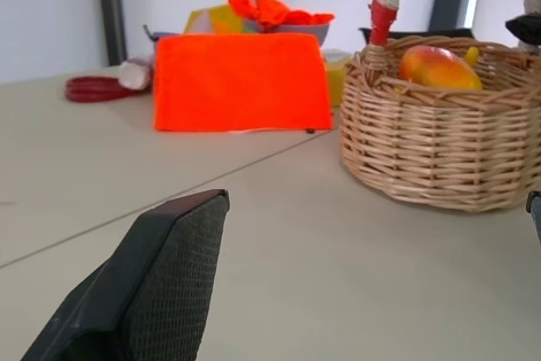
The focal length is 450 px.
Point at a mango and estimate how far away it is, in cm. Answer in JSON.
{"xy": [436, 68], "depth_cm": 40.7}
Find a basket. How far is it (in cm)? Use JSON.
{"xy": [461, 149], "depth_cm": 34.7}
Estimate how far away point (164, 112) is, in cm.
48.9
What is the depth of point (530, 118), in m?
0.339
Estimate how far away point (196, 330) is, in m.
0.081
